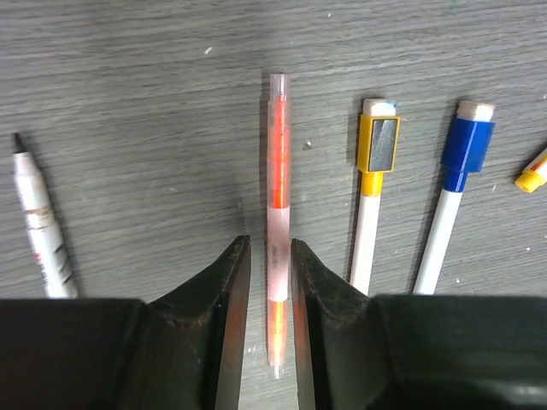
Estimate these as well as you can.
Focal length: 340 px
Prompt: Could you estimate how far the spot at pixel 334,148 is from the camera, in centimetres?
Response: I'd say 14.7 cm.

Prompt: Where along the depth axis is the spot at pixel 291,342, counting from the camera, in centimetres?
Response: Roughly 18.4 cm.

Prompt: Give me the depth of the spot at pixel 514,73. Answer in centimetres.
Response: 14.9 cm, roughly.

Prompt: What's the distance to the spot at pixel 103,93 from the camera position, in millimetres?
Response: That's 124 mm.

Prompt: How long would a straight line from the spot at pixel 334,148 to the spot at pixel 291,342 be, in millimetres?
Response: 109 mm or so.

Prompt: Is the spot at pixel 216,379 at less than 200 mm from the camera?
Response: yes

